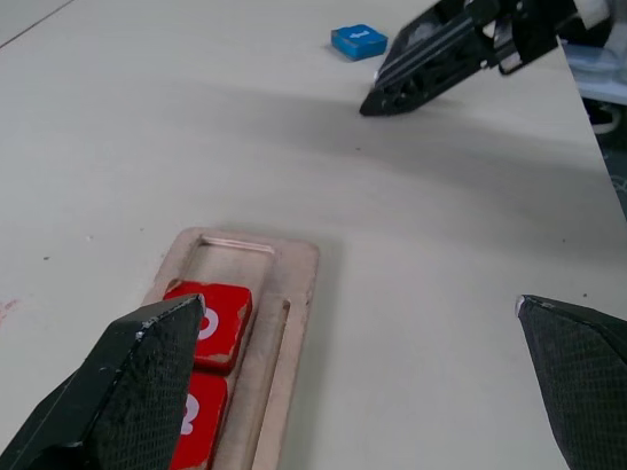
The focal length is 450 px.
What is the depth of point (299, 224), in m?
0.20
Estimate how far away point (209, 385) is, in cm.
14.1
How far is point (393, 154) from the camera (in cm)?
23.3
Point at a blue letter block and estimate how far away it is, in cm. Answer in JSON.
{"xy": [359, 41], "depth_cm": 29.9}
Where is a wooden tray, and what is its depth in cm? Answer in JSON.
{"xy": [284, 344], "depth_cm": 15.4}
